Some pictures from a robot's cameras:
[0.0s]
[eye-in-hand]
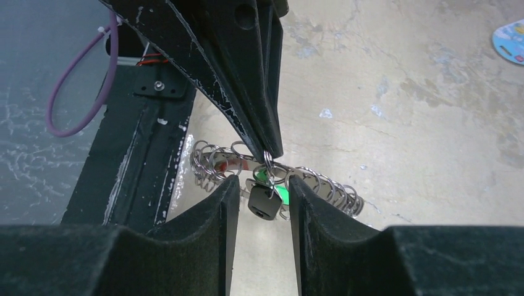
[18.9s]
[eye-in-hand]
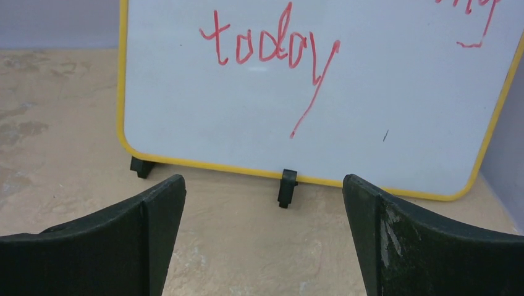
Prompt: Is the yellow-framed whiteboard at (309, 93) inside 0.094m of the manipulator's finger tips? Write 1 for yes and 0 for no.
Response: 0

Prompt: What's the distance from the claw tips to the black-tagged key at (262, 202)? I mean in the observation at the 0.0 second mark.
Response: 0.041m

